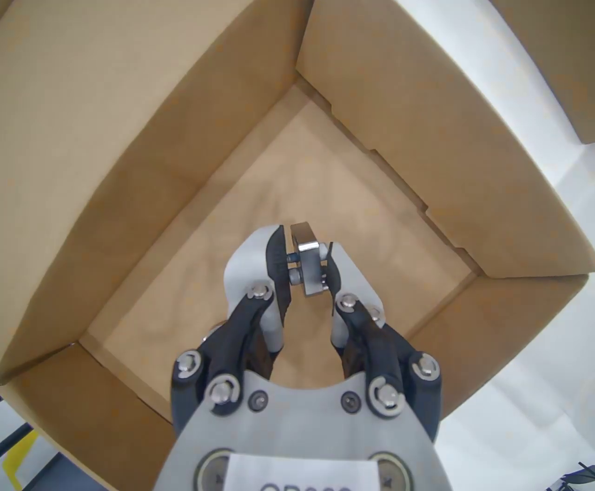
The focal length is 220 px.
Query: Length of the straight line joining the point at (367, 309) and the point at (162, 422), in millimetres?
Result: about 214 millimetres
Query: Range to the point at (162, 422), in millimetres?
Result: about 183 millimetres
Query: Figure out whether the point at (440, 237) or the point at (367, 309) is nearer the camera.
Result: the point at (367, 309)
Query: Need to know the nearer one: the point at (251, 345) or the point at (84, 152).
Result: the point at (251, 345)
